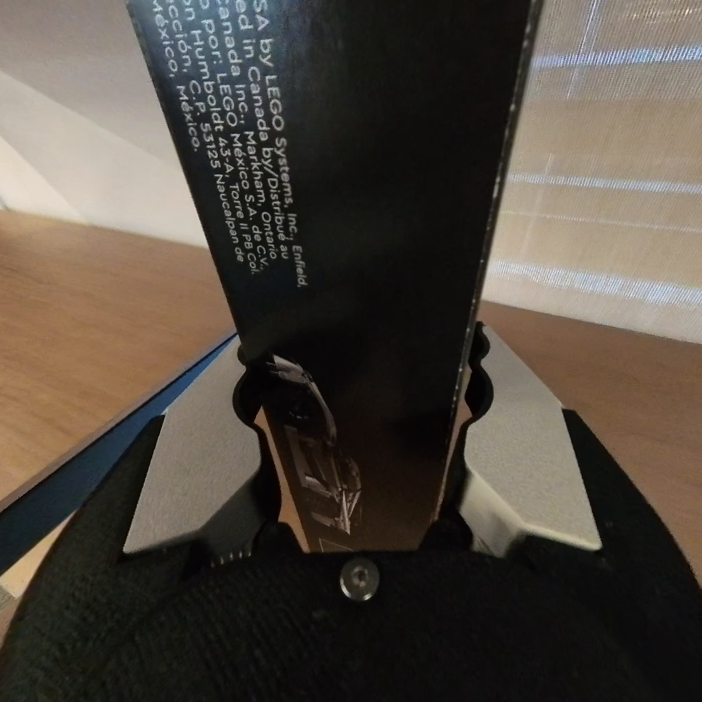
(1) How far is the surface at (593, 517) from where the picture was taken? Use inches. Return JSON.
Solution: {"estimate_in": 2.4}
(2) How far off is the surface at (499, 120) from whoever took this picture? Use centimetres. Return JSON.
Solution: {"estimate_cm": 4.5}
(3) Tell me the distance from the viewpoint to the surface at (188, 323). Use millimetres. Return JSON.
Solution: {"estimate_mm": 488}
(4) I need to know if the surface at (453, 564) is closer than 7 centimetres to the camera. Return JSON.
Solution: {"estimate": true}
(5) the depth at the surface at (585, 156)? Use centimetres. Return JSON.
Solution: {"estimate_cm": 36.5}
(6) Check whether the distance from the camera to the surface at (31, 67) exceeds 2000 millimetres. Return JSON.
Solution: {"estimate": false}
